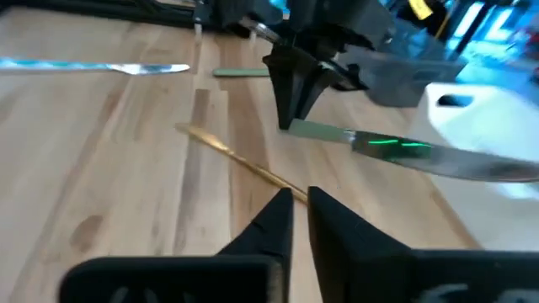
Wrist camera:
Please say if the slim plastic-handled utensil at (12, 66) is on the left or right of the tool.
left
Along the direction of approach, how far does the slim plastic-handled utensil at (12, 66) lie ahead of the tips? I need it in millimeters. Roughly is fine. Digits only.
254
